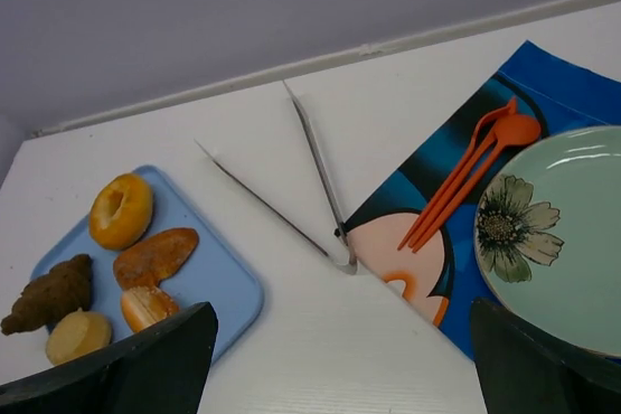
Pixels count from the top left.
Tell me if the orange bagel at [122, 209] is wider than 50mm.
yep
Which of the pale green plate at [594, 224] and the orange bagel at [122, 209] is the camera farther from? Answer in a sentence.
Looking at the pale green plate at [594, 224] and the orange bagel at [122, 209], the one further back is the orange bagel.
